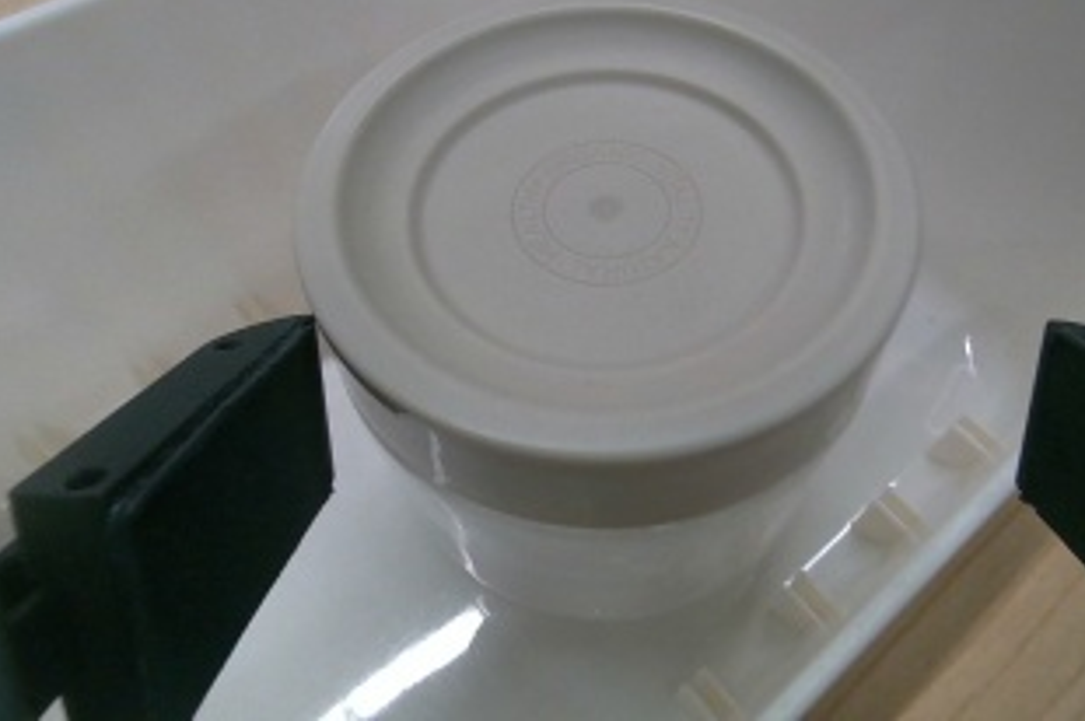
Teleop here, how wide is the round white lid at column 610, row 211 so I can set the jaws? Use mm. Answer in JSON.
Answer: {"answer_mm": 73}
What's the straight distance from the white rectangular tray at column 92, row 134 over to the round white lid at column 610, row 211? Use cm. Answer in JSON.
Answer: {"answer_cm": 9.6}
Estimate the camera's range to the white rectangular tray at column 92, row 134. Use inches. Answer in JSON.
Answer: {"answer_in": 5.2}
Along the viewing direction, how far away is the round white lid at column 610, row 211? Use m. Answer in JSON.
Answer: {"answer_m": 0.102}
